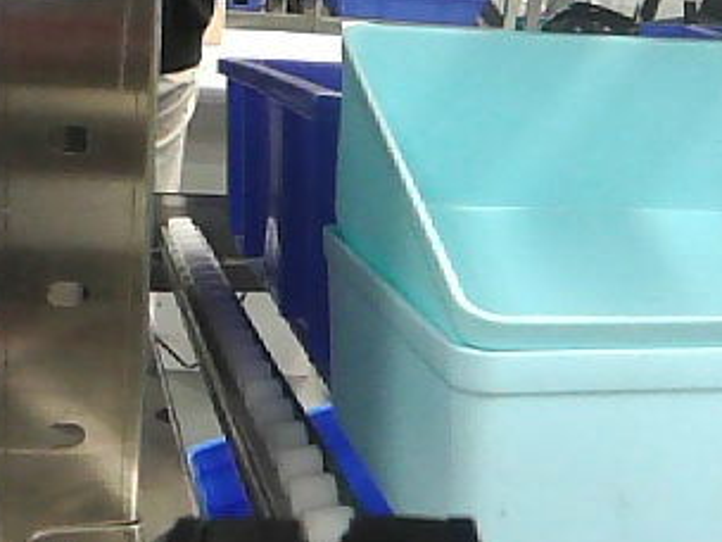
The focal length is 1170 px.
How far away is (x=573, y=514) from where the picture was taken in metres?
0.419

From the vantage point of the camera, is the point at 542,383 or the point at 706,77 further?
the point at 706,77

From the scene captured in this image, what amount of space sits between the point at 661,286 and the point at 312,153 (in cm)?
19.1

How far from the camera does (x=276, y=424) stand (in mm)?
429

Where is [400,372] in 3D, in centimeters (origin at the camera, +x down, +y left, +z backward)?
(3.8, -1.5, -44.3)

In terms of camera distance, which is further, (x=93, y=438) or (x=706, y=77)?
(x=706, y=77)

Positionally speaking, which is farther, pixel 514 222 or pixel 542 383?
pixel 514 222

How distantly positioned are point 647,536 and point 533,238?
22.3cm

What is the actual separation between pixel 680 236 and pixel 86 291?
1.266 feet

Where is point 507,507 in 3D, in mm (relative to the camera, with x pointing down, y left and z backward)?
(82, -51, -413)

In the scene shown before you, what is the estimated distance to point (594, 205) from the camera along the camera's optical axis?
0.662 m

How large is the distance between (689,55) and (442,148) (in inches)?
5.59

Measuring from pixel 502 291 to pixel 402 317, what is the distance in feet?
0.495

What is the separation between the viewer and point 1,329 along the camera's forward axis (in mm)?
362

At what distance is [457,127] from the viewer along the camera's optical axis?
0.626 meters

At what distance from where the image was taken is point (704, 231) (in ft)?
2.157

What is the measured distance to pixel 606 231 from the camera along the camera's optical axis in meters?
0.640

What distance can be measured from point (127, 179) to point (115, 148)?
1.1cm

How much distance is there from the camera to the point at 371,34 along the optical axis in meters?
0.568

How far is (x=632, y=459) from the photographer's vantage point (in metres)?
0.416

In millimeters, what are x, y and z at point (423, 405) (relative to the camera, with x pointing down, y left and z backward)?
(49, -23, -428)
